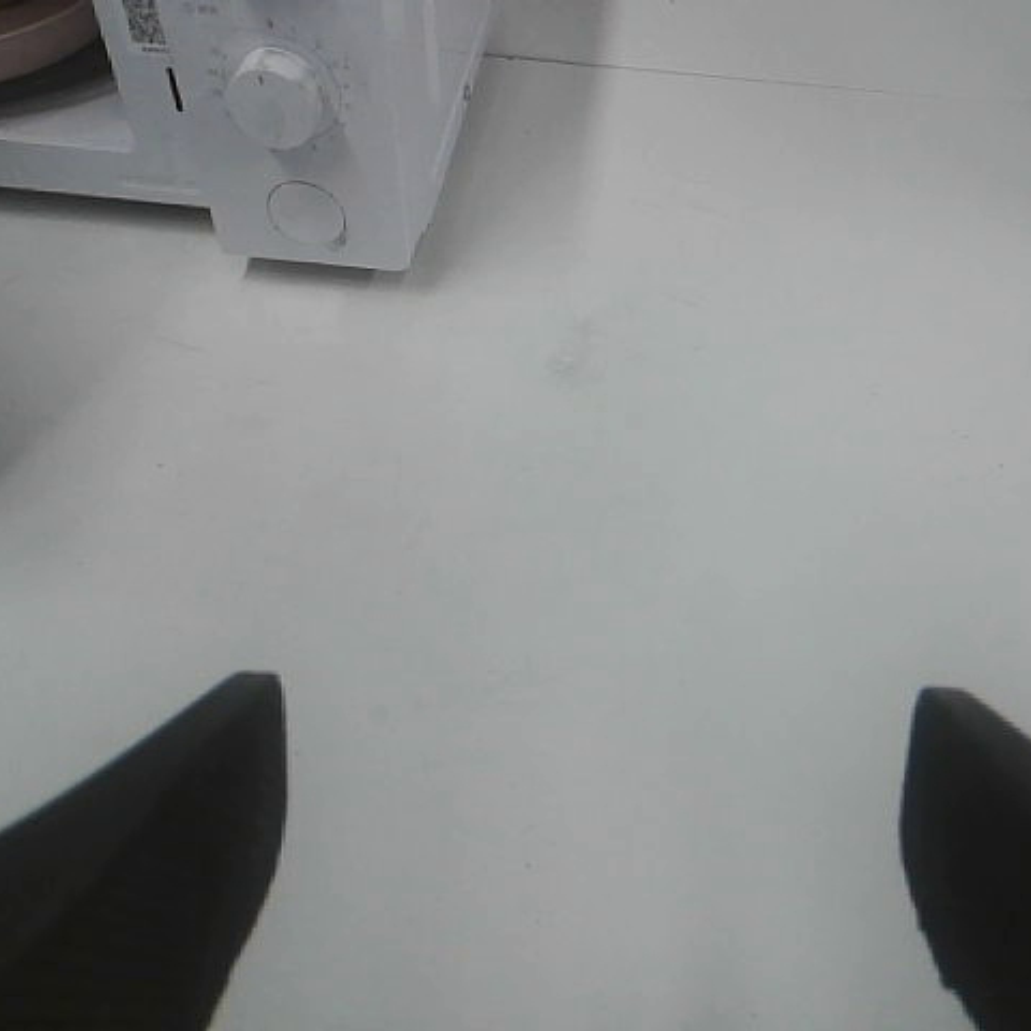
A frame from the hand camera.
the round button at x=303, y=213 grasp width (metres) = 0.03
